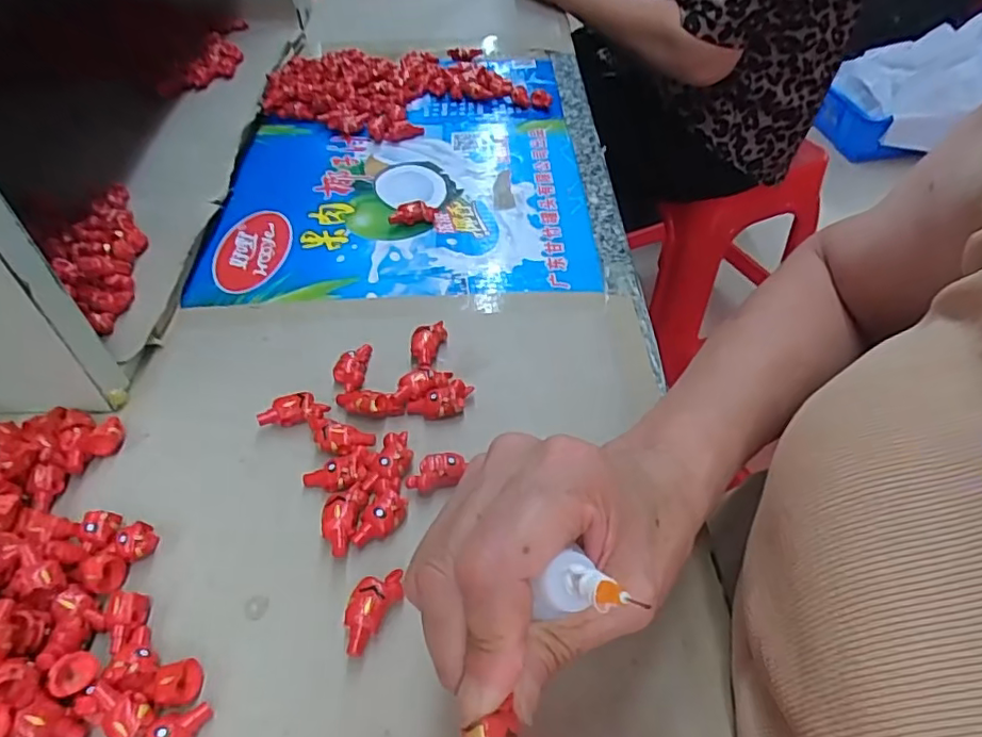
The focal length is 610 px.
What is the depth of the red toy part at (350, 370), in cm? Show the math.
Edges: (364, 344), (351, 391)
Physical size ≈ 2.9 cm
Apparent size = √((364 − 351)² + (391 − 344)²) = 49 px
Depth = focal length × physical size / apparent size = 610 × 2.9 / 49 = 36.1 cm
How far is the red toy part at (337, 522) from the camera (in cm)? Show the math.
Edges: (344, 493), (331, 555)
Physical size ≈ 3.0 cm
Apparent size = √((344 − 331)² + (555 − 493)²) = 63 px
Depth = focal length × physical size / apparent size = 610 × 3.0 / 63 = 29.0 cm
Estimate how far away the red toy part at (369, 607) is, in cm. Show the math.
Edges: (403, 572), (346, 651)
Physical size ≈ 4.3 cm
Apparent size = √((403 − 346)² + (651 − 572)²) = 97 px
Depth = focal length × physical size / apparent size = 610 × 4.3 / 97 = 27.0 cm
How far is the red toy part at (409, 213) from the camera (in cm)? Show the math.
Edges: (388, 217), (436, 213)
Physical size ≈ 3.7 cm
Apparent size = √((436 − 388)² + (217 − 213)²) = 48 px
Depth = focal length × physical size / apparent size = 610 × 3.7 / 48 = 47.0 cm
